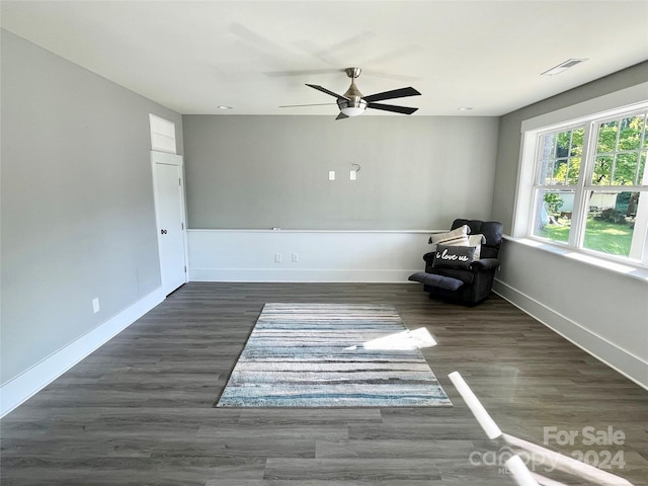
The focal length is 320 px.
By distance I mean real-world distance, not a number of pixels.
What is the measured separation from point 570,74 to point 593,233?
154 centimetres

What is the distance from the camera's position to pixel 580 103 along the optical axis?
124 inches

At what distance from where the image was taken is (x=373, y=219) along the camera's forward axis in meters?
5.04

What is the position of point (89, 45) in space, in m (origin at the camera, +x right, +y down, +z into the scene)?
(-1.71, -1.44, 2.34)

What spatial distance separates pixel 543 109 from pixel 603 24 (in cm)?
196

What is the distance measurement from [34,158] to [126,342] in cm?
176

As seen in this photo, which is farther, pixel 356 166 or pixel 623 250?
pixel 356 166

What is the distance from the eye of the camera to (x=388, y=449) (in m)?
1.84

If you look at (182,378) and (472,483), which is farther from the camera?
(182,378)

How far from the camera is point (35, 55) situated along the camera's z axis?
2.32 m

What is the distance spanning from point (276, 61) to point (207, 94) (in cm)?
140

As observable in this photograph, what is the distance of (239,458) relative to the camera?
1774 mm

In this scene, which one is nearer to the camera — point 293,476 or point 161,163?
point 293,476

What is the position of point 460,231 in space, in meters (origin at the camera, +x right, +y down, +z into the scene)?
(1.87, -0.16, 4.39)

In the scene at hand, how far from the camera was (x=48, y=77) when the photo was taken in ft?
7.99

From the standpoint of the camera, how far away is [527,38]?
218cm

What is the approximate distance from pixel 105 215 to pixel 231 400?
2.18 m

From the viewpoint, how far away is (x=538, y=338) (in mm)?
3221

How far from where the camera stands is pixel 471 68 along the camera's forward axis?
9.05ft

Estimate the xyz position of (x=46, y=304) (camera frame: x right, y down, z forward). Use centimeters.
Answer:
(-211, 46, 243)

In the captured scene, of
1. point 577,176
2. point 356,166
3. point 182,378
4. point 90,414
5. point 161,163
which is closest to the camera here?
point 90,414

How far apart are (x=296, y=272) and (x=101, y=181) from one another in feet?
9.26

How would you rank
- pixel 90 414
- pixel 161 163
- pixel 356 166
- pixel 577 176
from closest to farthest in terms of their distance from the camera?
pixel 90 414 → pixel 577 176 → pixel 161 163 → pixel 356 166
